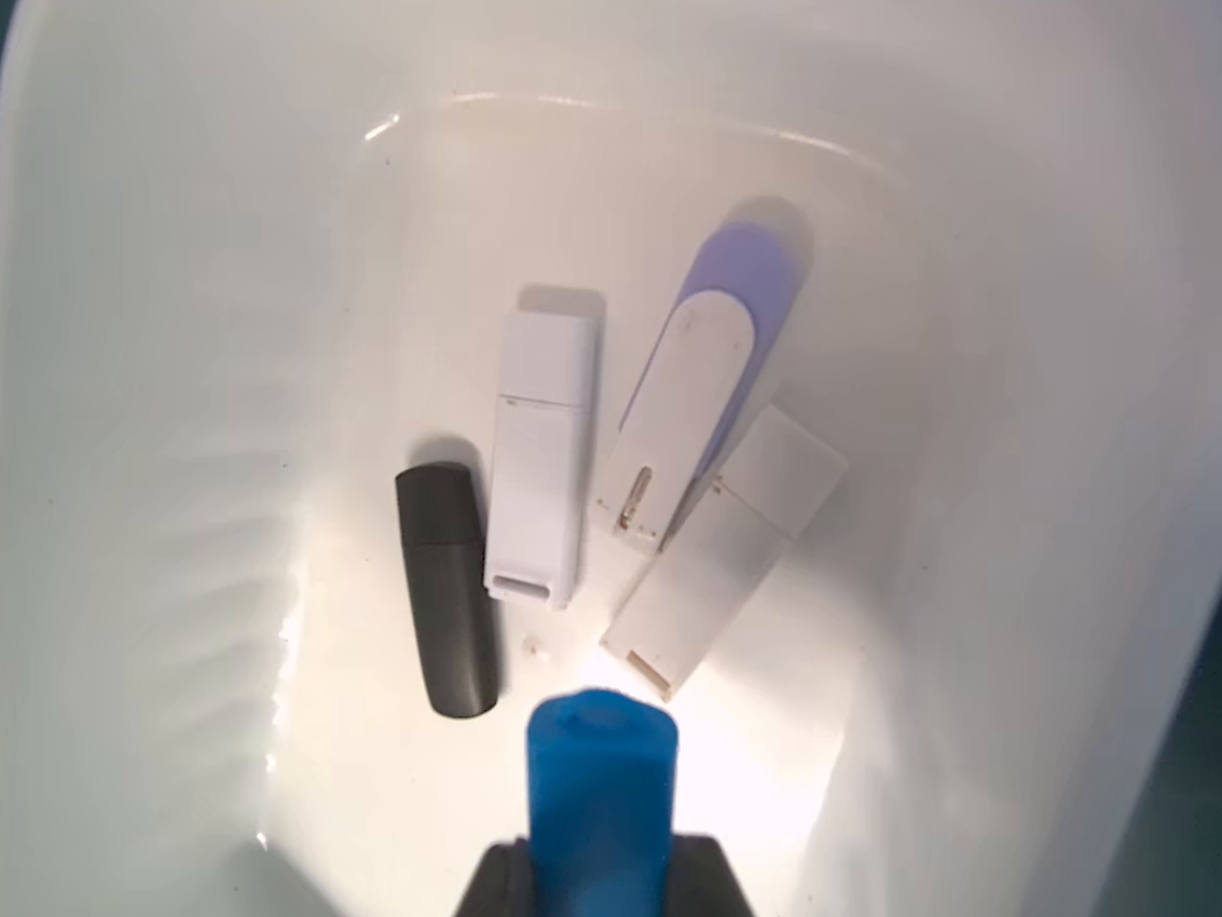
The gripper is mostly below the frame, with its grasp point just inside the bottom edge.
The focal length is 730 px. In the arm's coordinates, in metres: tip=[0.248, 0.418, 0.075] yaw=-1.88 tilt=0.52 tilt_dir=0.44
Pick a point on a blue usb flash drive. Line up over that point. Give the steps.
Blue usb flash drive: pixel (601, 820)
Spot straight below the gripper: (573, 902)
Error right in the picture ≈ 0.006 m
Error up in the picture ≈ 0.017 m
Picture right, in the arm's axes = (cos(yaw), sin(yaw)) = (cos(-1.88), sin(-1.88)) = (-0.304, -0.953)
Picture up, in the arm's axes = (-sin(yaw), cos(yaw)) = (0.953, -0.304)
Move = error right × picture right + error up × picture up = 0.006 × (-0.304, -0.953) + 0.017 × (0.953, -0.304) = (0.014, -0.011) m
New position = tip + move = (0.248, 0.418) + (0.014, -0.011) = (0.262, 0.407) m
Length of the move = √(0.014² + (-0.011)²) = 0.018 m
Already lined up (within 0.02 m)? 0.018 < 0.02, so yes
